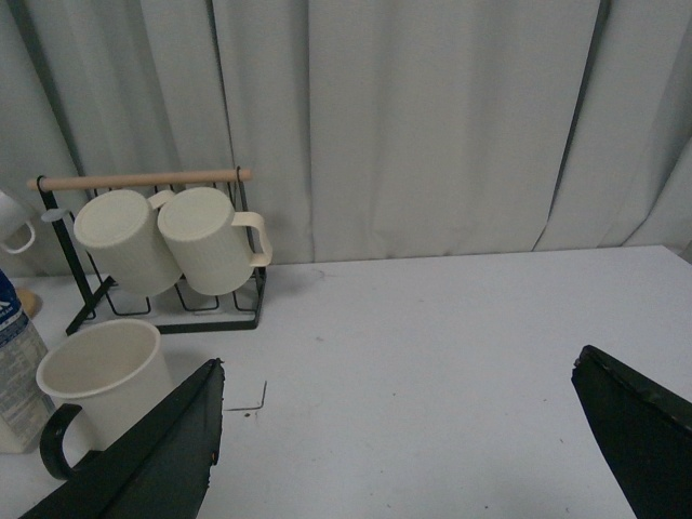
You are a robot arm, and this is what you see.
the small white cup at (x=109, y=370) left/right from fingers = 22.9 centimetres to the left
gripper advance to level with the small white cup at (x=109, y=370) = 21.8 centimetres
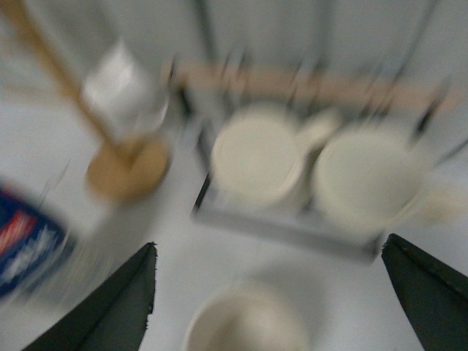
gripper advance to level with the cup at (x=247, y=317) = 8.8 centimetres
